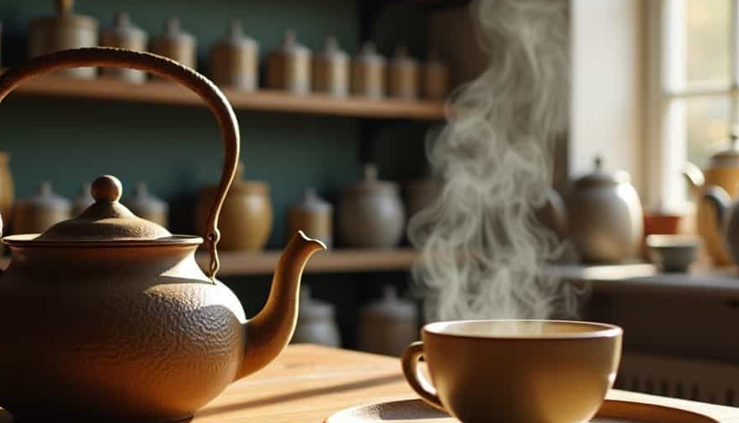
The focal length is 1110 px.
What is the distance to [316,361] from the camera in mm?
1302

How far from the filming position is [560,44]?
3160 mm

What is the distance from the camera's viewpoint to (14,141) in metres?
2.93

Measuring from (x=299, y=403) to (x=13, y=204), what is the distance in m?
1.95

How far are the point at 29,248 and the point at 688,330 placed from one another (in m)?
1.97

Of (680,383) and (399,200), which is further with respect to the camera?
(399,200)

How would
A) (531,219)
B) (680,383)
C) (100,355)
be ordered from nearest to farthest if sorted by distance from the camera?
1. (100,355)
2. (680,383)
3. (531,219)

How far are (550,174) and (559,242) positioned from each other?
279mm

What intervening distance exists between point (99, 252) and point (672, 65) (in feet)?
8.74

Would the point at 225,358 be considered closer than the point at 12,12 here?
Yes

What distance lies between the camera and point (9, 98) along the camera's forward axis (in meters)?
2.95

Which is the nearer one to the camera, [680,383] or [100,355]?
[100,355]

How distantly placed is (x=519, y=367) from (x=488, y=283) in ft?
7.86

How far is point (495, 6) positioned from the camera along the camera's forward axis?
345cm

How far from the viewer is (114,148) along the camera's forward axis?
310 cm

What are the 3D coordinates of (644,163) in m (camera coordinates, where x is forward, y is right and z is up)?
(3.29, 0.82, 0.14)

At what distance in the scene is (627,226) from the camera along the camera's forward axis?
285 centimetres

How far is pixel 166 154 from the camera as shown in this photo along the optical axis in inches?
126

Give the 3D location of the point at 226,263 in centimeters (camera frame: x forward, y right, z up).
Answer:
(285, -36, -13)

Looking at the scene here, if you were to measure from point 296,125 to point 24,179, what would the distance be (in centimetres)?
85

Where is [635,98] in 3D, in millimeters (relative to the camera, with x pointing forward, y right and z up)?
(3285, 799, 339)

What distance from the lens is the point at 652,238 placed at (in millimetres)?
2778

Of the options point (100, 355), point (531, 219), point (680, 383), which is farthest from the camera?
point (531, 219)
